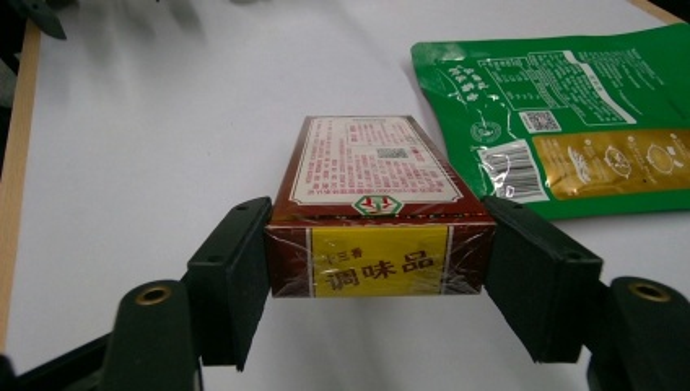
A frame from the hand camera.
further back: the spot at pixel <594, 64> or the spot at pixel <406, 331>:
the spot at pixel <594, 64>
point-to-point distance the spot at pixel <235, 153>–the spot at pixel <150, 56>:
13.5 cm
the spot at pixel <111, 266> z-depth:
18.0 cm
depth to the spot at pixel <650, 261>:
18.2 cm
depth separation the spot at pixel <235, 153> to the spot at pixel <150, 56>:
5.9 cm
the spot at pixel <305, 166> depth from viewpoint:
12.2 cm
distance between the spot at pixel <111, 266> and the spot at pixel <305, 166>:
12.9 cm
